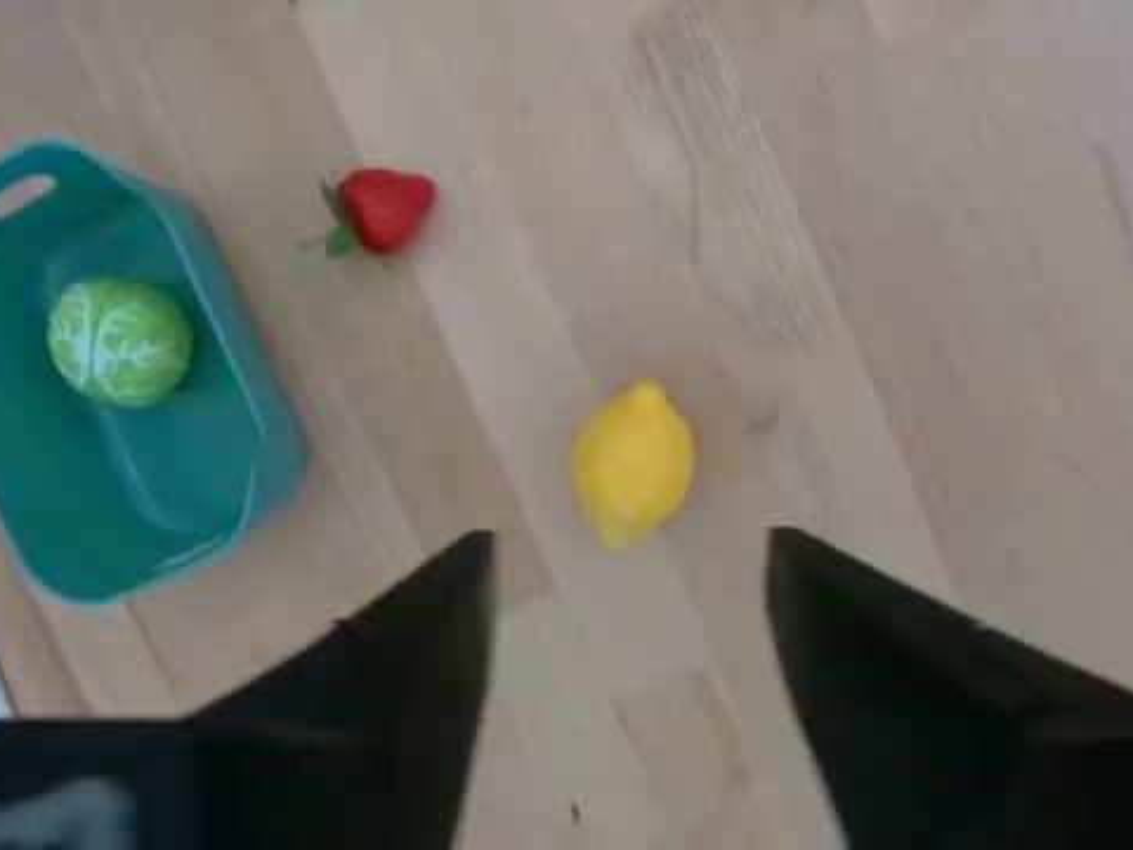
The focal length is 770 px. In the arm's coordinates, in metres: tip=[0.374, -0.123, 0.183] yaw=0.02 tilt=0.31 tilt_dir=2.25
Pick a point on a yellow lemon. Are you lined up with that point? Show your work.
Yellow lemon: at (633, 449)
Where the gripper would land: (676, 429)
Offset right in the picture: about -0.014 m
Offset up in the picture: about -0.007 m
Picture right, in the arm's axes = (cos(yaw), sin(yaw)) = (cos(0.02), sin(0.02)) = (1.000, 0.020)
Picture up, in the arm's axes = (-sin(yaw), cos(yaw)) = (-0.020, 1.000)
Move = offset right * picture right + offset up * picture up = -0.014 * (1.000, 0.020) + (-0.007) * (-0.020, 1.000) = (-0.014, -0.007) m
Goal = tip + move = (0.374, -0.123) + (-0.014, -0.007) = (0.360, -0.130) m
Length of the move = sqrt((-0.014)^2 + (-0.007)^2) = 0.016 m
Lined up (within 0.02 m)? 0.016 < 0.02, so yes
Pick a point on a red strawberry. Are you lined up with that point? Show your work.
Red strawberry: at (381, 199)
Where the gripper would land: (676, 429)
Offset right in the picture: about -0.105 m
Offset up in the picture: about 0.080 m
Picture right, in the arm's axes = (cos(yaw), sin(yaw)) = (cos(0.02), sin(0.02)) = (1.000, 0.020)
Picture up, in the arm's axes = (-sin(yaw), cos(yaw)) = (-0.020, 1.000)
Move = offset right * picture right + offset up * picture up = -0.105 * (1.000, 0.020) + 0.080 * (-0.020, 1.000) = (-0.107, 0.078) m
Goal = tip + move = (0.374, -0.123) + (-0.107, 0.078) = (0.267, -0.045) m
Length of the move = sqrt((-0.107)^2 + 0.078^2) = 0.132 m
Lined up (within 0.02 m)? 0.132 >= 0.02, so no
